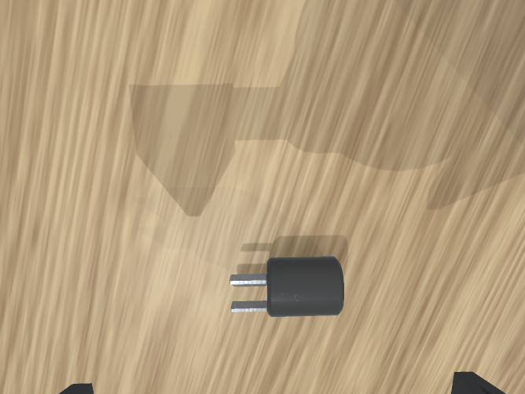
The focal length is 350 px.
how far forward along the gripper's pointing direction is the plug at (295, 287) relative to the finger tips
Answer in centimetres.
Approx. 5.2 centimetres.
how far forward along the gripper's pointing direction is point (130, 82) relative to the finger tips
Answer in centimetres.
Approx. 7.8 centimetres.
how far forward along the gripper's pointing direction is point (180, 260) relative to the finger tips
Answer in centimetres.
Approx. 7.7 centimetres.
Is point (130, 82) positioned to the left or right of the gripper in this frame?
Left.
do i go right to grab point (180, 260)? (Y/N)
N.
